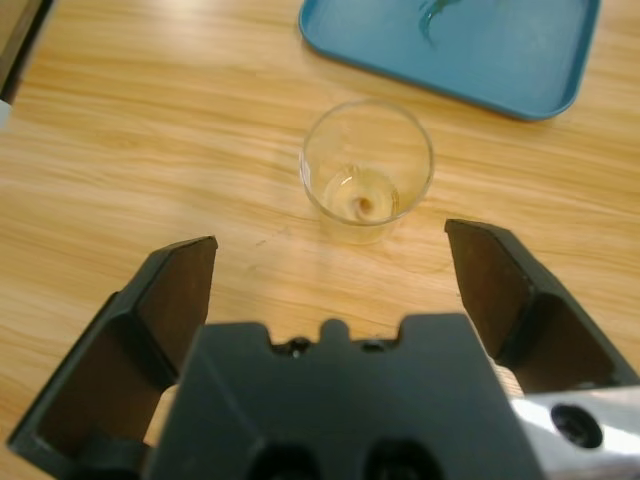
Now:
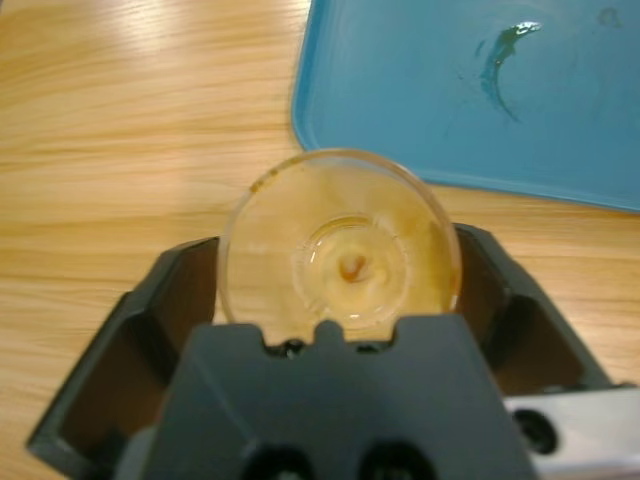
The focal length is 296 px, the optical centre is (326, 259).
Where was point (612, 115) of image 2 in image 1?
[489, 55]
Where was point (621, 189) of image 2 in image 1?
[484, 95]
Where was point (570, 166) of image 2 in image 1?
[458, 78]
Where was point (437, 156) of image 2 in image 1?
[382, 59]
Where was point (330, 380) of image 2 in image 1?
on the gripper
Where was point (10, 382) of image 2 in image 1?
[33, 164]
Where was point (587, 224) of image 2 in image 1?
[461, 114]
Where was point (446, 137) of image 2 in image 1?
[390, 49]
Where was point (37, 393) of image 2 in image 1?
[56, 173]
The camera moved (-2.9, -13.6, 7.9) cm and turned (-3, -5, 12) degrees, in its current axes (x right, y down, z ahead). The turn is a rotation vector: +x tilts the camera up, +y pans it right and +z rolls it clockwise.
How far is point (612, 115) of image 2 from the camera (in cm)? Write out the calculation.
In image 1: (489, 55)
Lens distortion: too large to triangulate
Estimated depth: about 14.7 cm
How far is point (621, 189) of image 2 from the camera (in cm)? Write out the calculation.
In image 1: (484, 95)
Lens distortion: too large to triangulate
Estimated depth: about 14.4 cm
